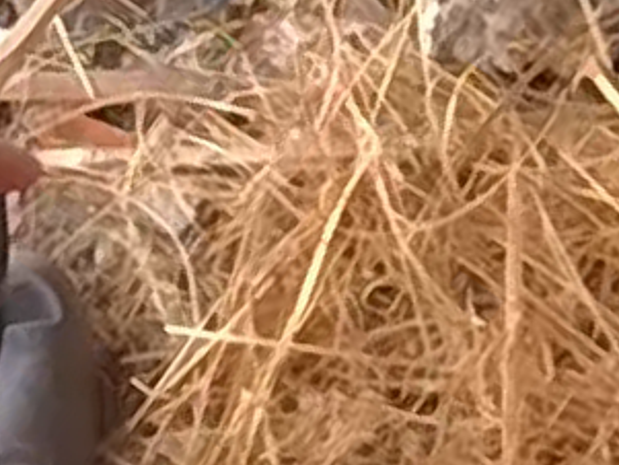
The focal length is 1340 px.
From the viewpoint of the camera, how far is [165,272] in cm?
92.4

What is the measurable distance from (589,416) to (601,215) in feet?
0.467

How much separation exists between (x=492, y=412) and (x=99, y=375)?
258 mm

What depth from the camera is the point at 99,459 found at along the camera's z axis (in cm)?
88.6

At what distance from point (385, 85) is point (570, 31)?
15.4 cm

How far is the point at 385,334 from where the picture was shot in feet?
2.898

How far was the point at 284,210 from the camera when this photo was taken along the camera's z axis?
0.925 m

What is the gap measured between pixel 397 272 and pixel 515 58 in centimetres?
21.2

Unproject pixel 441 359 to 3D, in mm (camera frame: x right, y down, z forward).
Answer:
(86, 82, 883)

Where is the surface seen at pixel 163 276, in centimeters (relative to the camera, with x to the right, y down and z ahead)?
(-10.1, 3.0, 92.3)

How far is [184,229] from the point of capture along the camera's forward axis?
0.936 meters

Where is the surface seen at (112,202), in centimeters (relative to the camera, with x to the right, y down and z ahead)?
(-14.1, -2.1, 95.4)

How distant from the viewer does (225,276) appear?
911mm

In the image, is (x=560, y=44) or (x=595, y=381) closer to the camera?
(x=595, y=381)

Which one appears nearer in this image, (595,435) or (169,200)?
(595,435)

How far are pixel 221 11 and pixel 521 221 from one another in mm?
308

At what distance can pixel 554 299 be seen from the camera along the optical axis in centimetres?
91.1

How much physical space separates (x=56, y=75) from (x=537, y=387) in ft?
1.360

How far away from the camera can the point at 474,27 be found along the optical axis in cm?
98.8

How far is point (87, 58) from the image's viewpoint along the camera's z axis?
3.307ft
